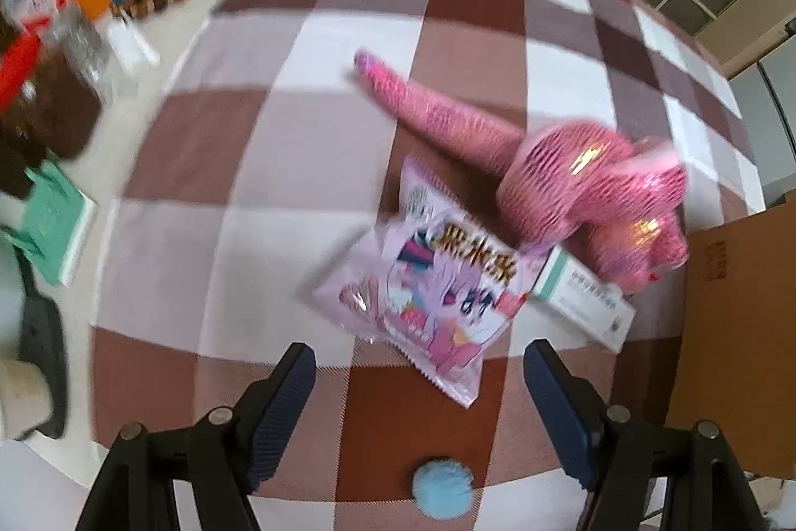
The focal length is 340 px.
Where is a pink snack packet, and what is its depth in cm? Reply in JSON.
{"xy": [427, 282], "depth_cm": 18.3}
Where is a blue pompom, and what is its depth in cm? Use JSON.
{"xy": [443, 484], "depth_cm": 18.3}
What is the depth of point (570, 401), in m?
0.079
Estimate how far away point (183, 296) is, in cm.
19.2
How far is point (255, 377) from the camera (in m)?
0.194
